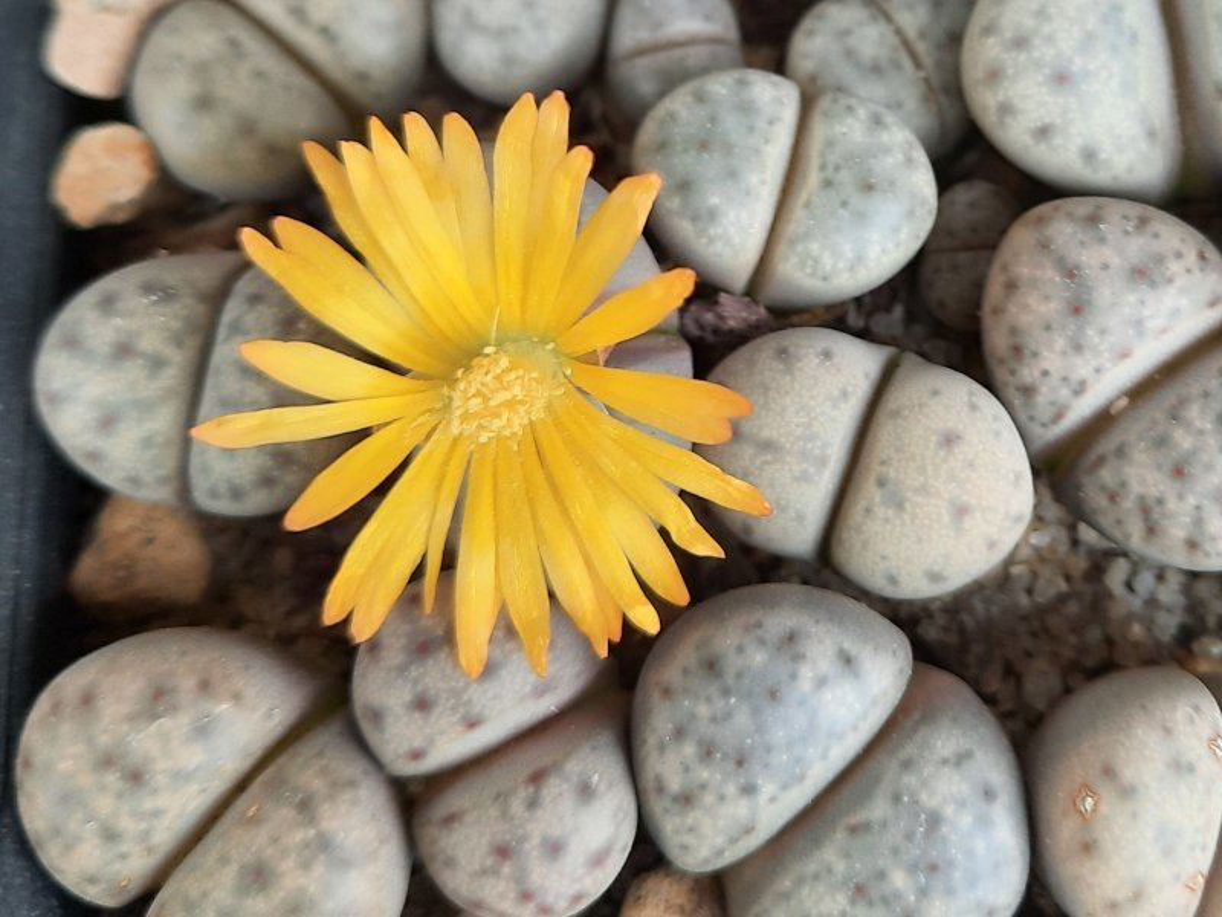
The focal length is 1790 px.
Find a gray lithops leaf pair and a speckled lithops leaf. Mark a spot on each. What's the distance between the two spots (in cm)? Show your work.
Gray lithops leaf pair: pixel (876, 460), depth ~ 11.3 cm
Speckled lithops leaf: pixel (148, 751), depth ~ 10.9 cm
Difference across the image ~ 4.8 cm
Depth difference = 11.3 - 10.9 = 0.4 cm
Straight-line distance = sqrt(difference across the image**2 + depth difference**2) = sqrt(4.8**2 + 0.4**2) = 4.8 cm
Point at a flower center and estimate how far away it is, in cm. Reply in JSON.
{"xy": [503, 390], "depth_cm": 10.6}
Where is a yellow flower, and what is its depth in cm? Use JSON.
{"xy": [489, 382], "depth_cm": 10.6}
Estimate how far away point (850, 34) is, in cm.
12.3
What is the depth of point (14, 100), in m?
0.12
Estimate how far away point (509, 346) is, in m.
0.11
